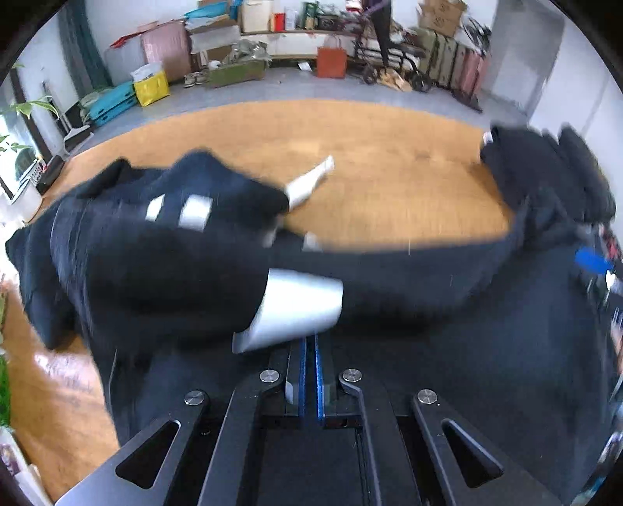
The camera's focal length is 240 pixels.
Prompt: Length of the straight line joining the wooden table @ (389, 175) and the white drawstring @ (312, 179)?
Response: Somewhere around 86 mm.

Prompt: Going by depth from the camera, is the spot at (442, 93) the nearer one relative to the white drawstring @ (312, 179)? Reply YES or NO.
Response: NO

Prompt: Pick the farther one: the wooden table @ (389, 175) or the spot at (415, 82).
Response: Farther: the spot at (415, 82)

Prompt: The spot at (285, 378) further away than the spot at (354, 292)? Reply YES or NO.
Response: NO

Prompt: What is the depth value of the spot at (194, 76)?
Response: I'd estimate 1329 mm.

